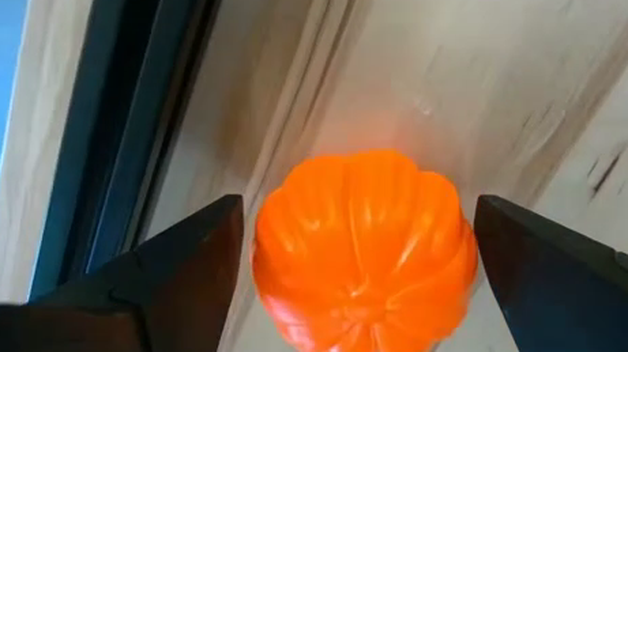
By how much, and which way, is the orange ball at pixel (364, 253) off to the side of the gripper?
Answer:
Roughly 0.003m to the left for the orange ball at pixel (364, 253).
